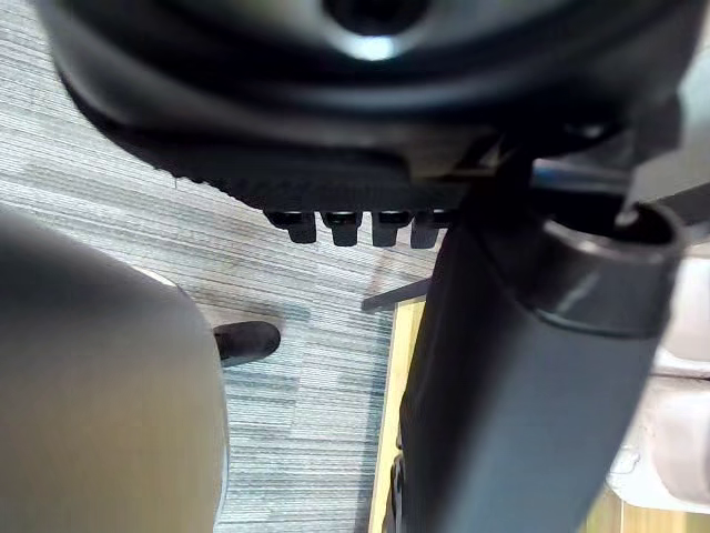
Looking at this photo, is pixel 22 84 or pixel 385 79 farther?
pixel 22 84

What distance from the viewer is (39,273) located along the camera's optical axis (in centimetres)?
8.8

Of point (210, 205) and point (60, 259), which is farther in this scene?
point (210, 205)

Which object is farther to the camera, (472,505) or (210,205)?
(210,205)

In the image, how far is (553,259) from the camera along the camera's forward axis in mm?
39

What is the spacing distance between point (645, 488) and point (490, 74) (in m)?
0.260

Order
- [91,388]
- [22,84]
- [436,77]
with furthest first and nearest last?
1. [22,84]
2. [91,388]
3. [436,77]

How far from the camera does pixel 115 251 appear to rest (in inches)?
17.56

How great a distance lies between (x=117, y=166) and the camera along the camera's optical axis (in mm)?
456

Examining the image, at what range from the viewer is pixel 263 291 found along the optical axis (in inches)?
20.06

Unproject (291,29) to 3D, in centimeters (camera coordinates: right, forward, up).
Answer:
(-0.8, 3.6, 2.8)

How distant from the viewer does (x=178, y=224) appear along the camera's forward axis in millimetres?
475

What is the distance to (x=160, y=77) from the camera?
4.1 centimetres

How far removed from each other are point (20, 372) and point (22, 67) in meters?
0.601

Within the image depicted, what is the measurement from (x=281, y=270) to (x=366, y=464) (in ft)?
1.143

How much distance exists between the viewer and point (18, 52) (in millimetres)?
423

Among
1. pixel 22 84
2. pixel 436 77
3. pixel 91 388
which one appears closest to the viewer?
pixel 436 77

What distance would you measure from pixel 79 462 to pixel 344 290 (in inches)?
18.76

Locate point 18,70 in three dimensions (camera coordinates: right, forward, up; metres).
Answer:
(-0.463, 0.422, 0.284)

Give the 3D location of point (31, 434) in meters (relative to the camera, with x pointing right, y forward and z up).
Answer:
(-0.077, 0.074, -0.034)

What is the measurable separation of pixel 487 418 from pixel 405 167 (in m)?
0.038

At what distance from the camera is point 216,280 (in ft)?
1.598

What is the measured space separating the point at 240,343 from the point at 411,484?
434 millimetres
